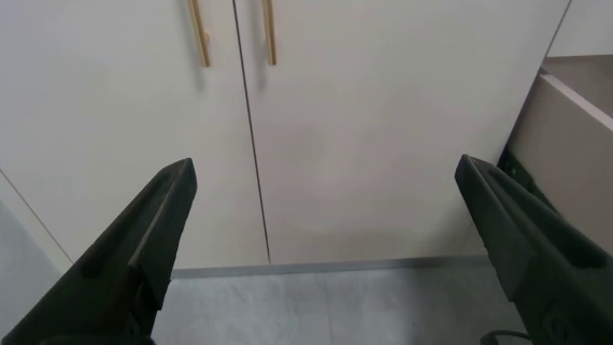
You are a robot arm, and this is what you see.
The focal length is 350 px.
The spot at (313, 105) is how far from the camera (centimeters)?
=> 49.2 cm.
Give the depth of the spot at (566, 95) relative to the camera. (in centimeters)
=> 45.9 cm.
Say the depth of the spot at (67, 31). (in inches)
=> 16.0 in.
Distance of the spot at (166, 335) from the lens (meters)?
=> 0.697 m.
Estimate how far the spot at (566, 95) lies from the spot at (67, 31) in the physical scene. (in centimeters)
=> 62.3 cm.
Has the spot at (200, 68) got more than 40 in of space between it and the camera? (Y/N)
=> N.
